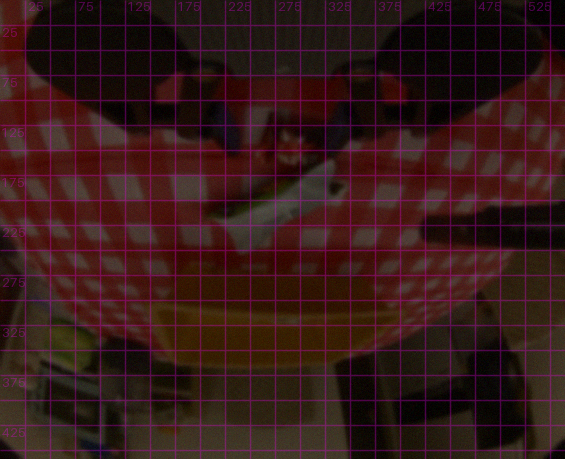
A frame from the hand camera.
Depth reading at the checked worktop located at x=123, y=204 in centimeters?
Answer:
19.5 centimetres.
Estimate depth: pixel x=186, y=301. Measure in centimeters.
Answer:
21.3 centimetres.
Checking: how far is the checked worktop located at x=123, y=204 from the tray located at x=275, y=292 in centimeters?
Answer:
16.4 centimetres.
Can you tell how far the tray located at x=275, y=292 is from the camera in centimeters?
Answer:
25.4 centimetres.
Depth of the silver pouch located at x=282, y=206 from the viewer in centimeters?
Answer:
18.1 centimetres.
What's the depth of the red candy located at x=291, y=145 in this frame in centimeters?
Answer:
15.5 centimetres.
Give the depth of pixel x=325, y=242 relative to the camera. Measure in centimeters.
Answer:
25.5 centimetres.
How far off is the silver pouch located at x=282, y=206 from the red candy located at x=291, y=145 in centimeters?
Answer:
4.5 centimetres.
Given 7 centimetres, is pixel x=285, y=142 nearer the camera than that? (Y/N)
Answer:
N.
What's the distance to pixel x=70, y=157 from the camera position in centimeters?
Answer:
15.4 centimetres.
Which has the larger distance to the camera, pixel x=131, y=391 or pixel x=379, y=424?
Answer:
Pixel x=379, y=424.
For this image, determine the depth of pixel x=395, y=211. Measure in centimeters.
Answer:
23.3 centimetres.
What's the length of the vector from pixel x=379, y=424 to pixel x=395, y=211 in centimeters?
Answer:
336.4 centimetres.
